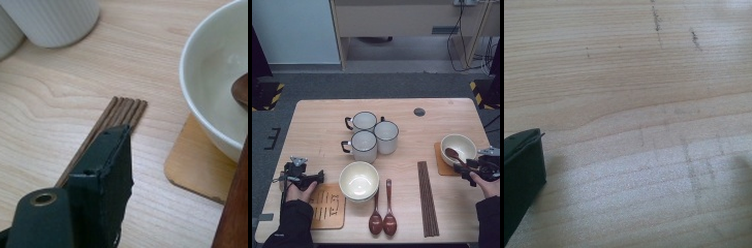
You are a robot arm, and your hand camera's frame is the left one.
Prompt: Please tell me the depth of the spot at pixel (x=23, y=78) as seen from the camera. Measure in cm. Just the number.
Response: 31.5

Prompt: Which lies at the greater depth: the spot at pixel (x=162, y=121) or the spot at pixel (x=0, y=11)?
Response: spot at pixel (x=0, y=11)

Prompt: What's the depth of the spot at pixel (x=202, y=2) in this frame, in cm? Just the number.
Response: 29.1

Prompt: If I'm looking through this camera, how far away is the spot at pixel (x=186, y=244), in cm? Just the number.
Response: 17.4

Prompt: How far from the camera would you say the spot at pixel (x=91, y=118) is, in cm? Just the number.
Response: 25.6

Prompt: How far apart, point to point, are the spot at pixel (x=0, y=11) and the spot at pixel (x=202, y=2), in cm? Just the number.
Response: 20.4

